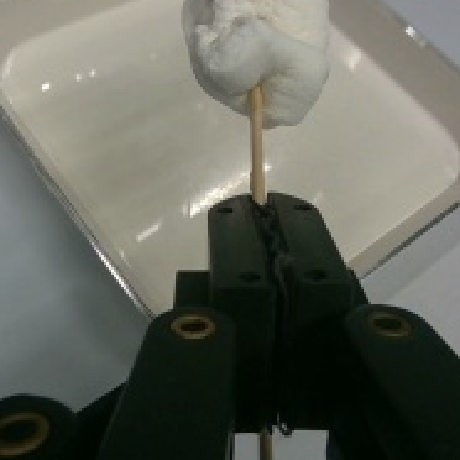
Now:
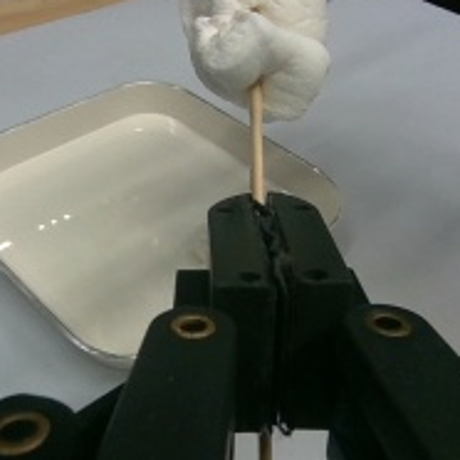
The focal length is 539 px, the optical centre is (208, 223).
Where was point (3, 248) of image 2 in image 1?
[50, 145]
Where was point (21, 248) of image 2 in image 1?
[72, 148]
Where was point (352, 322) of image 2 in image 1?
on the gripper
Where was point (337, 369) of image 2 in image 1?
on the gripper
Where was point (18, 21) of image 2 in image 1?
out of view
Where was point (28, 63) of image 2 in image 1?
out of view
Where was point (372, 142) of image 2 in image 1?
out of view
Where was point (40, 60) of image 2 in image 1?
out of view
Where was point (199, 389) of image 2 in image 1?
on the gripper
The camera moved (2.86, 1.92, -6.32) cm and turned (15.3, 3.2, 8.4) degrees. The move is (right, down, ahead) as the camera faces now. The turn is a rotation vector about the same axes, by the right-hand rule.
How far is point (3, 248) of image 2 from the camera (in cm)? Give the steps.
Same point in image 1: (50, 145)
Lens distortion: small
With the camera's turn undone = (50, 145) rotated by (-15.3, -3.2, -8.4) degrees = (17, 316)
Shift in y = 316 − 248 = 68 px
Pixels from centre = 316 − 223 = 93 px
Depth = (focal length × move down − pixels from centre × move ahead) ÷ shift = (539 × 1.92 − 93 × (-6.32)) ÷ 68 = (1034.88 − (-587.76)) ÷ 68 = 1622.64 ÷ 68 = 23.9 cm
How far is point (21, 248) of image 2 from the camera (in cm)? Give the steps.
Same point in image 1: (72, 148)
Lens distortion: small
With the camera's turn undone = (72, 148) rotated by (-15.3, -3.2, -8.4) degrees = (40, 316)
Shift in y = 316 − 248 = 68 px
Pixels from centre = 316 − 223 = 93 px
Depth = (focal length × move down − pixels from centre × move ahead) ÷ shift = (539 × 1.92 − 93 × (-6.32)) ÷ 68 = (1034.88 − (-587.76)) ÷ 68 = 1622.64 ÷ 68 = 23.9 cm
